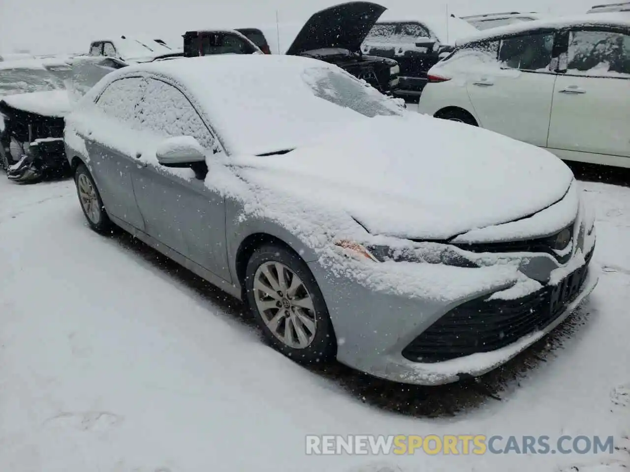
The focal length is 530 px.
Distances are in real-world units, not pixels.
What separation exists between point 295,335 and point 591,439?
1.43 m

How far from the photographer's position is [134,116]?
3879mm

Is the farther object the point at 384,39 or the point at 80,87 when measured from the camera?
the point at 384,39

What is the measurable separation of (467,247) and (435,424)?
83 centimetres

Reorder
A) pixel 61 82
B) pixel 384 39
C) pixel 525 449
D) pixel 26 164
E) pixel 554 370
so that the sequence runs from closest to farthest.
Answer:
pixel 525 449
pixel 554 370
pixel 26 164
pixel 61 82
pixel 384 39

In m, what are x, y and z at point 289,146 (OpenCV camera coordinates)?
(-0.15, -0.52, 3.06)

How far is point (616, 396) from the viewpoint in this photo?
2.49 metres

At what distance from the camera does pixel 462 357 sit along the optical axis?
2.30 metres

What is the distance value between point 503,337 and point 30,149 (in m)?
5.68

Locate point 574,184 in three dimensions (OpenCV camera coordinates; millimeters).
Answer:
(1463, -290, 2977)

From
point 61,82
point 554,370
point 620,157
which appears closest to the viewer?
point 554,370

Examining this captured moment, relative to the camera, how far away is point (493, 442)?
90.1 inches

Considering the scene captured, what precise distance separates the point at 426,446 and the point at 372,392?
0.41 meters

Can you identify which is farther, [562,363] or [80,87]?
[80,87]

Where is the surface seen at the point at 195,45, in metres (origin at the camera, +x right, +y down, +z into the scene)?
(-2.10, -3.35, 9.29)

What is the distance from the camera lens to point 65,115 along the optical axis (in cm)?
613

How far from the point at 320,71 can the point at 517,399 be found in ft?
8.57

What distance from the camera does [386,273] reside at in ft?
7.38

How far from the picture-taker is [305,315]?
8.69 ft

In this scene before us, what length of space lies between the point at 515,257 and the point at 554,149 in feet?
11.5

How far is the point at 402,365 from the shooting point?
230 cm

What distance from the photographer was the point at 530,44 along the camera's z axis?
544 centimetres
